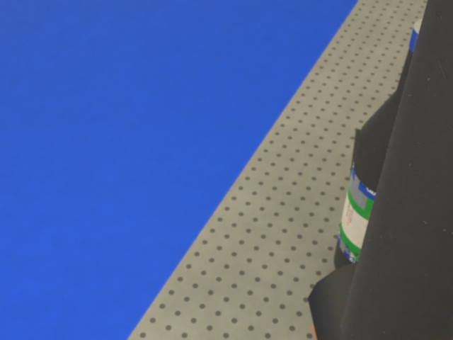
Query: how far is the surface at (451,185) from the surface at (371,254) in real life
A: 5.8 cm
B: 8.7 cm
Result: B
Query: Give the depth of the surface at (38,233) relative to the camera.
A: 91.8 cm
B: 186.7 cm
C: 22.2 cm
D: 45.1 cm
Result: B
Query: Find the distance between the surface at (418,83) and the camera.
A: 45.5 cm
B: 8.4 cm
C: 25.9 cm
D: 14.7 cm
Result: C
